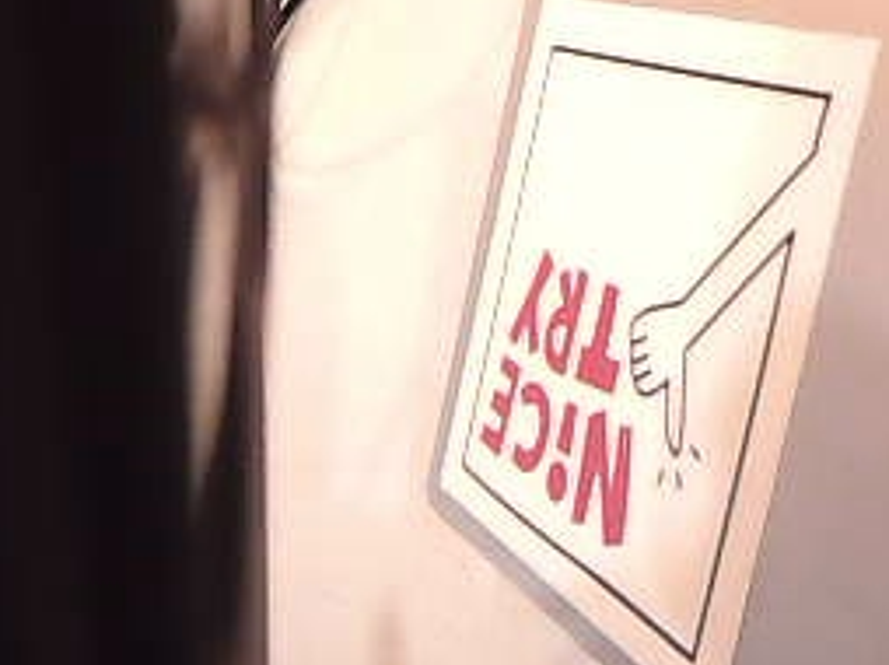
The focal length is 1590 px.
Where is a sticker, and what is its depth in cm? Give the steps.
Position in the image: (680, 155)
Opposite edges: (571, 611), (710, 18)
Span in the image = sqrt((710 - 571)^2 + (611 - 18)^2) = 609 px
Real span: about 9.2 cm
Depth = focal length * real span / span in the image = 1590 * 9.2 / 609 = 24.0 cm
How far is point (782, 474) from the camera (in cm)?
20.1
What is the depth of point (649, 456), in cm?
22.9
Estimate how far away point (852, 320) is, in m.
0.193
